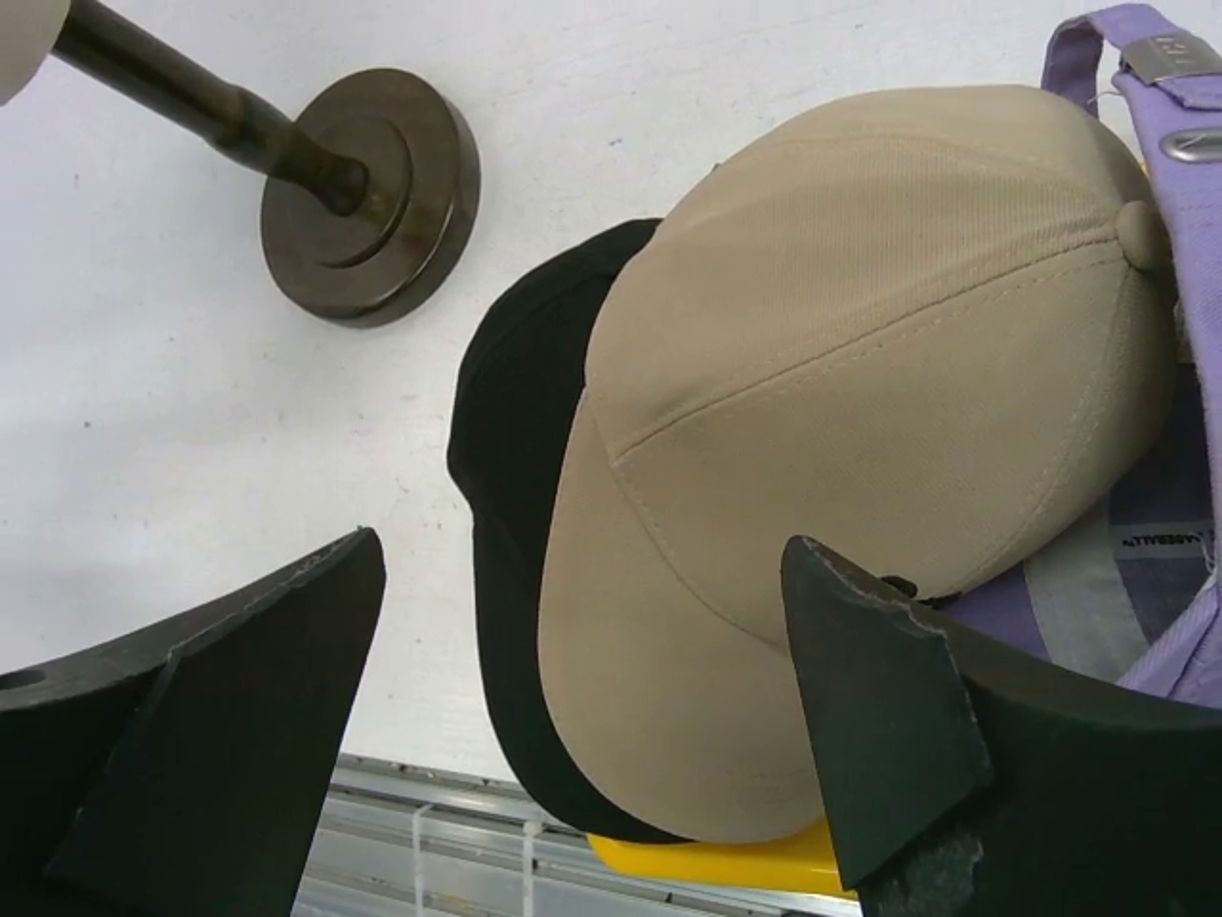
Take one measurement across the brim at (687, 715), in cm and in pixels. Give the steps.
True size ≈ 13.6 cm
Edge pixels: (549, 544), (784, 835)
Size in pixels = sqrt((784 - 549)^2 + (835 - 544)^2) = 374 px
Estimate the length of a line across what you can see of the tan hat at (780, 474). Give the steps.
True size ≈ 23.9 cm
Edge pixels: (555, 727), (1095, 121)
Size in pixels = sqrt((1095 - 555)^2 + (727 - 121)^2) = 812 px
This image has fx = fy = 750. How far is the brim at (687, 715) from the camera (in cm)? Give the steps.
Depth = focal length * true size / size in pixels = 750 * 13.6 / 374 = 27.3 cm
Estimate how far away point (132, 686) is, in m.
0.07
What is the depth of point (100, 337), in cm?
56.6
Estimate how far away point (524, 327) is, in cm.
27.0
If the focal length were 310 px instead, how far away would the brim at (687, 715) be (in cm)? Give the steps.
Depth = focal length * true size / size in pixels = 310 * 13.6 / 374 = 11.3 cm
